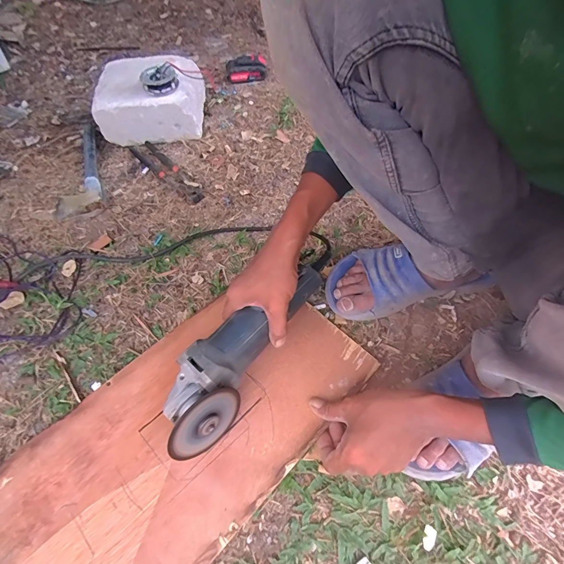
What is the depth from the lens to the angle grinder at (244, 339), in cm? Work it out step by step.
Opposite edges: (327, 249), (194, 457)
Physical span parallel to the image plane ≈ 32.4 cm
Span in the image = sqrt((327 - 194)^2 + (457 - 249)^2) = 247 px
Focal length ≈ 340 px
Distance from the camera = focal length * physical span / span in the image = 340 * 32.4 / 247 = 44.6 cm
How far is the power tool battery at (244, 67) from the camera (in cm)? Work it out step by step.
Opposite edges: (225, 69), (267, 69)
Physical span parallel to the image plane ≈ 11.3 cm
Span in the image = 267 - 225 = 42 px
Distance from the camera = focal length * physical span / span in the image = 340 * 11.3 / 42 = 91.5 cm
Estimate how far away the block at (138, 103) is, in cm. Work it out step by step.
Opposite edges: (92, 101), (205, 101)
Physical span parallel to the image plane ≈ 25.3 cm
Span in the image = 205 - 92 = 113 px
Distance from the camera = focal length * physical span / span in the image = 340 * 25.3 / 113 = 76.1 cm
